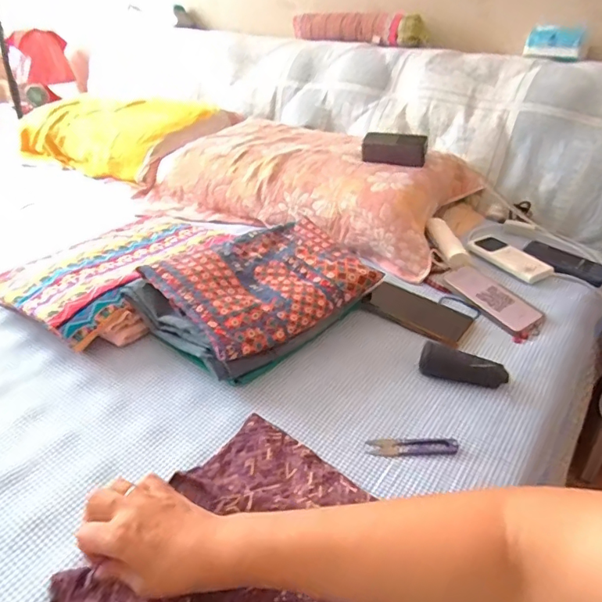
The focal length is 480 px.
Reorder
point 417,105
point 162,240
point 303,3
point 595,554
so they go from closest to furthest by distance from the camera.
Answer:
point 595,554 < point 162,240 < point 417,105 < point 303,3

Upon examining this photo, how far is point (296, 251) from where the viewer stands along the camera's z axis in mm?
748

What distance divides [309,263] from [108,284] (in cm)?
29.2

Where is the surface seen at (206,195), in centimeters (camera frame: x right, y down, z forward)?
(-20.9, -23.3, 106.8)

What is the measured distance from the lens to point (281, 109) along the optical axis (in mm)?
1311

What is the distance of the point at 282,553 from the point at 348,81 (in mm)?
1164

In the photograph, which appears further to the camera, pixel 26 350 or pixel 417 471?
pixel 26 350

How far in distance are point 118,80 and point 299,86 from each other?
776 millimetres

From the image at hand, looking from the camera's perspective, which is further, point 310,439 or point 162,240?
point 162,240

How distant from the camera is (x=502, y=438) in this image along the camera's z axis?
1.852 feet

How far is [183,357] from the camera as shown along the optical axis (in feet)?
2.104

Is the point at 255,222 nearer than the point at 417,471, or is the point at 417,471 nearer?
the point at 417,471

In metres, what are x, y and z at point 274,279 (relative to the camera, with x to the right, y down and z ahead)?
(-0.038, -0.031, 0.695)

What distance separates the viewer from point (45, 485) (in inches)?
19.21

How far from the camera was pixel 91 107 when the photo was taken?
138.6 cm

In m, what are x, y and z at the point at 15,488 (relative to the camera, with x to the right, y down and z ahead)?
(-0.286, 0.188, 0.482)

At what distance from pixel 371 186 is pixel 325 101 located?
470mm

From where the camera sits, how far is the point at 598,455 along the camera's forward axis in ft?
3.467

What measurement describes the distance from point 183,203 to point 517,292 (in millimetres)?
728

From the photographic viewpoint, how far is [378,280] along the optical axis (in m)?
0.732

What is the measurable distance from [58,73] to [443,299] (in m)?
2.080

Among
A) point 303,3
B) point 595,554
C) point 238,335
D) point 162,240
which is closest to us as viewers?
point 595,554

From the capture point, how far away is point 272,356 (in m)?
0.644
